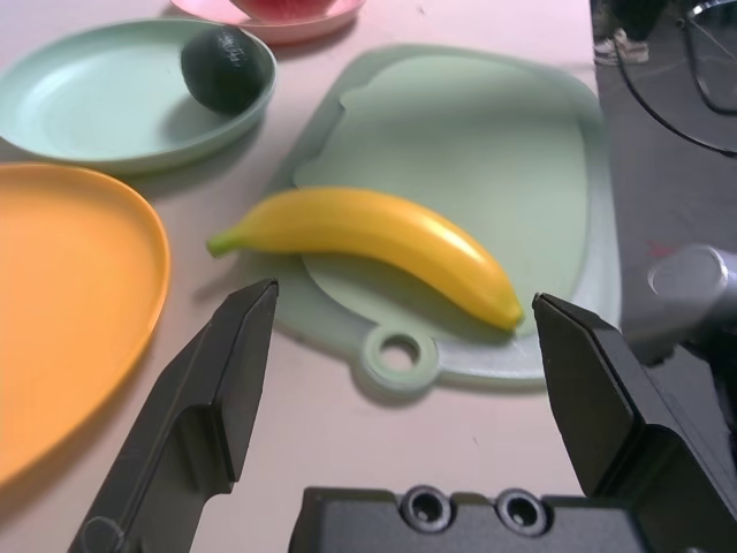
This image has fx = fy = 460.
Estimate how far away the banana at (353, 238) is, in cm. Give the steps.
Real span ≈ 12.9 cm
Endpoints: (249, 211), (509, 280)
Span in pixels = √((509 − 249)² + (280 − 211)²) = 269 px
Distance from the camera = focal length × real span ÷ span in pixels = 460 × 12.9 ÷ 269 = 22.1 cm
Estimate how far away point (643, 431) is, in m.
0.08
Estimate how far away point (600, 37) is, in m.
2.04
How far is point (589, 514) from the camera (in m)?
0.06
